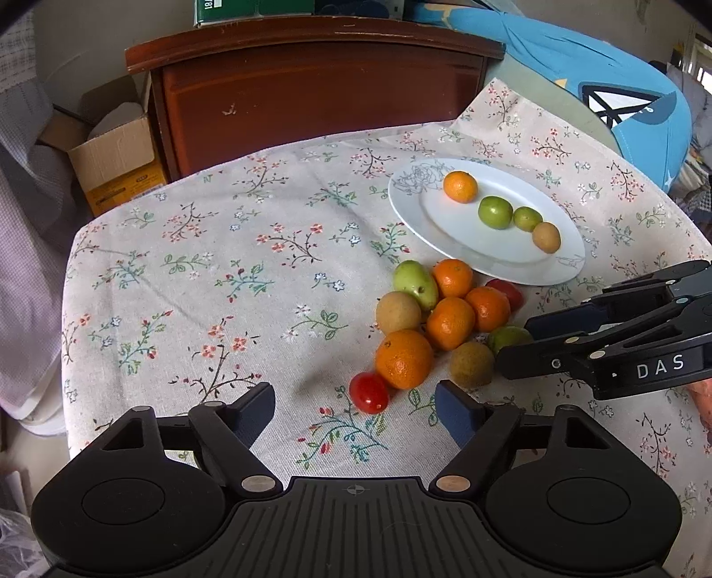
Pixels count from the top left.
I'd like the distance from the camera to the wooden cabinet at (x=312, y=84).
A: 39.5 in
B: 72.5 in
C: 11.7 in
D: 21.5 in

C: 11.7 in

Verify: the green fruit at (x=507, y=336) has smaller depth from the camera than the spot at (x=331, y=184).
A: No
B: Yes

B: Yes

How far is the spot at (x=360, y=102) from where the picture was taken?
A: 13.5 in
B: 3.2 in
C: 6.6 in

A: 13.5 in

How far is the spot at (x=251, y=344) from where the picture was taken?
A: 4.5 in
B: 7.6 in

B: 7.6 in

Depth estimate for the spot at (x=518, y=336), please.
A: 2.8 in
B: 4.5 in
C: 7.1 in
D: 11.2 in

C: 7.1 in

